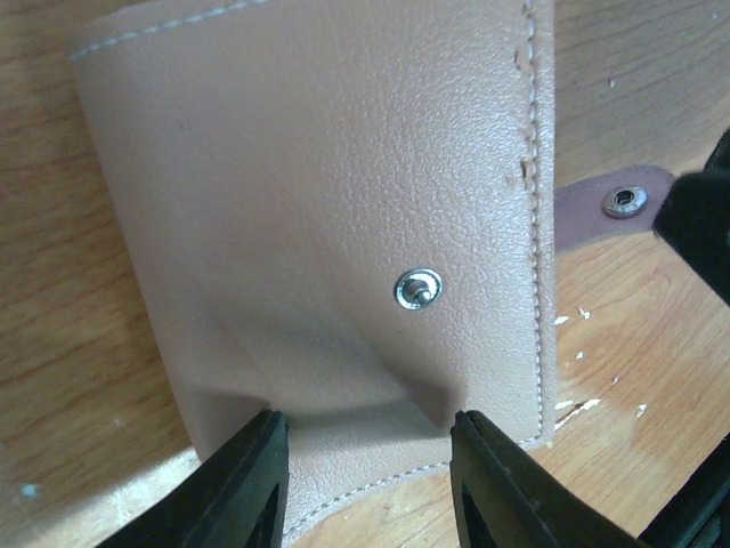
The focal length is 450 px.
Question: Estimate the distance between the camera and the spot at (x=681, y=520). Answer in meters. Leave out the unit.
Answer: 0.254

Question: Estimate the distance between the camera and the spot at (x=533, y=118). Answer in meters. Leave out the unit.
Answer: 0.072

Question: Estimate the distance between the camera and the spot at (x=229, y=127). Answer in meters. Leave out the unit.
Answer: 0.067

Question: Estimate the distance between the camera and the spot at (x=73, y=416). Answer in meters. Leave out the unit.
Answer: 0.086

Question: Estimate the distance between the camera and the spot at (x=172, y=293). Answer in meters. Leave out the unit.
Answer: 0.078

